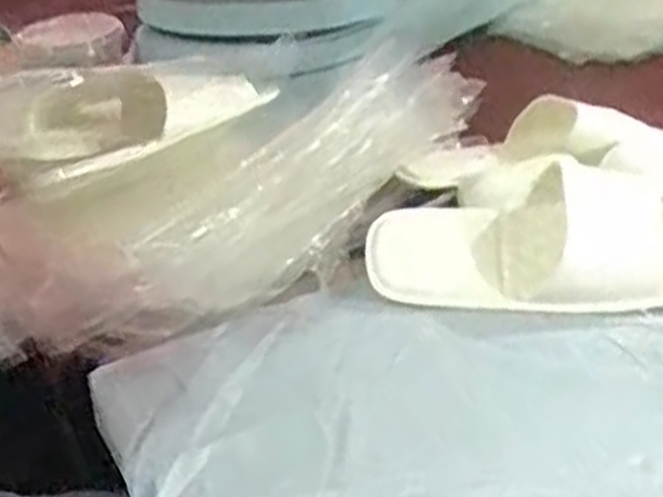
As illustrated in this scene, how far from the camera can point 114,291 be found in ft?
2.21

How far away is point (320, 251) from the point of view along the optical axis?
0.73m

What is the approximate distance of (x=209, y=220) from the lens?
27.55 inches

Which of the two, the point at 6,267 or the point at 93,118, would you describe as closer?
the point at 6,267

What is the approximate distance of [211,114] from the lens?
77.0 cm

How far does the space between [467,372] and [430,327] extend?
7.1 cm

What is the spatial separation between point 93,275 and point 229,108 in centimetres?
18.9

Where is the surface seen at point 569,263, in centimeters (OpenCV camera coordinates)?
(16.5, 1.1, 65.1)

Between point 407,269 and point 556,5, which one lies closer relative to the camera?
point 407,269

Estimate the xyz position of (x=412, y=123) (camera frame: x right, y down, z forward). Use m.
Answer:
(0.070, -0.107, 0.808)

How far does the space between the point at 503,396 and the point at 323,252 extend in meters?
0.21

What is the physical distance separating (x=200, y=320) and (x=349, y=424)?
153 millimetres

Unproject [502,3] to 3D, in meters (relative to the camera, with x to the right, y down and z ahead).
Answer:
(0.244, -0.350, 1.346)

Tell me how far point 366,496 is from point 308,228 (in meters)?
0.26

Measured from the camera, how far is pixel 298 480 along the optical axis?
53.8 cm

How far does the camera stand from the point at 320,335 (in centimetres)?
67.7

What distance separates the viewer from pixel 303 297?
2.334 feet

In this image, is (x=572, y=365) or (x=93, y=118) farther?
(x=93, y=118)

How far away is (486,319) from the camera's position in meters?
0.67

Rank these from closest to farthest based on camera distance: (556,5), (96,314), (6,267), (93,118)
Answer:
(96,314), (6,267), (93,118), (556,5)

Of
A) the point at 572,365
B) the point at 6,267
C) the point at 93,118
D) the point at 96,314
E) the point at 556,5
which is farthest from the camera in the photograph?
the point at 556,5

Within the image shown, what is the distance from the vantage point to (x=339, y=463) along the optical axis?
0.54 m

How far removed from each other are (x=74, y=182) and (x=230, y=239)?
138mm
